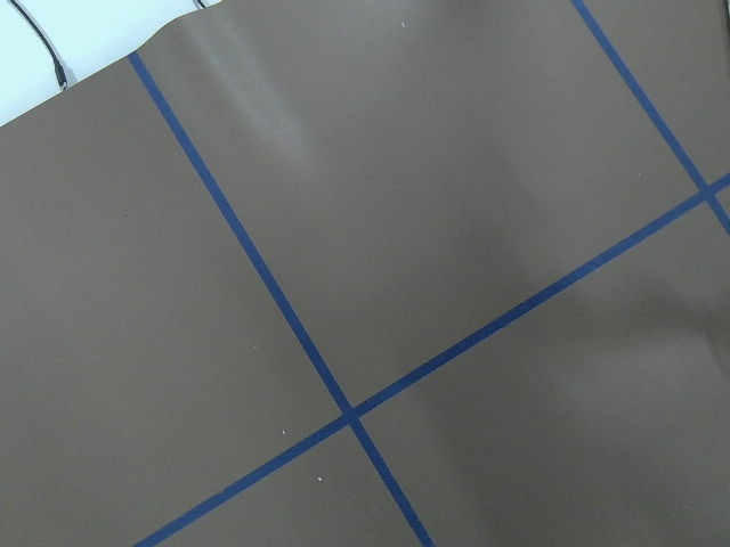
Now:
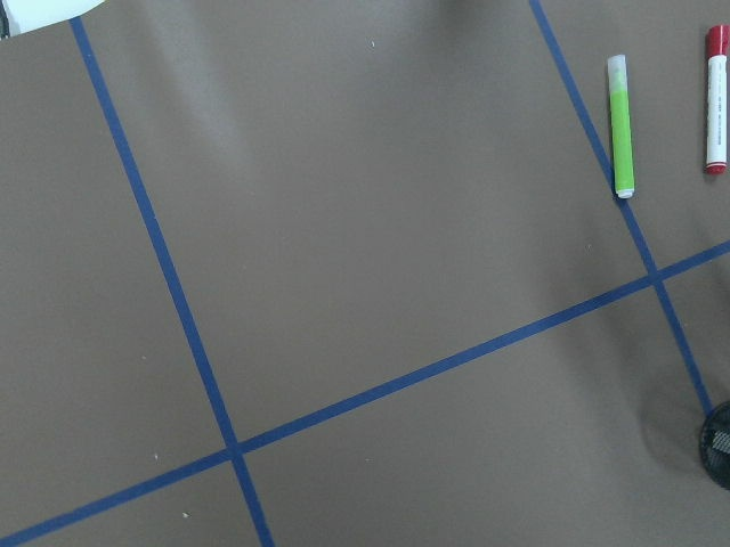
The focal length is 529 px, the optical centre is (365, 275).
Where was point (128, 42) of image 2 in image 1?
[183, 67]
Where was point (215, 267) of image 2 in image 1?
[301, 256]
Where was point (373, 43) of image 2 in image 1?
[404, 24]
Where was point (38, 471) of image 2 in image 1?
[183, 462]
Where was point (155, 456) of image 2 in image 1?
[283, 431]
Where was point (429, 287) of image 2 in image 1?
[497, 239]
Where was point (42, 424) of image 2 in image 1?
[179, 421]
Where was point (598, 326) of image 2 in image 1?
[660, 247]
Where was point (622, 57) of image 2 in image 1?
out of view
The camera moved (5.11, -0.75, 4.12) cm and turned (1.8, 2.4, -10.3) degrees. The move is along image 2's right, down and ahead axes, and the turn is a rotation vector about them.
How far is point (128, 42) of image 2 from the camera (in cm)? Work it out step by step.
Match in image 1: (183, 67)
Lens distortion: small
Corrected for the turn = (183, 67) rotated by (-1.8, -2.4, 10.3) degrees = (199, 52)
Shift in x = 199 - 128 = 71 px
Pixels from centre = 199 - 365 = -166 px
Depth = (focal length * move right - pixels from centre * move ahead) / shift = (529 * 5.11 - (-166) * 4.12) / 71 = (2703.19 - (-683.92)) / 71 = 3387.11 / 71 = 47.7 cm
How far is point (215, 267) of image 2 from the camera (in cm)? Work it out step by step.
Match in image 1: (301, 256)
Lens distortion: small
Corrected for the turn = (301, 256) rotated by (-1.8, -2.4, 10.3) degrees = (282, 259)
Shift in x = 282 - 215 = 67 px
Pixels from centre = 282 - 365 = -83 px
Depth = (focal length * move right - pixels from centre * move ahead) / shift = (529 * 5.11 - (-83) * 4.12) / 67 = (2703.19 - (-341.96)) / 67 = 3045.15 / 67 = 45.5 cm
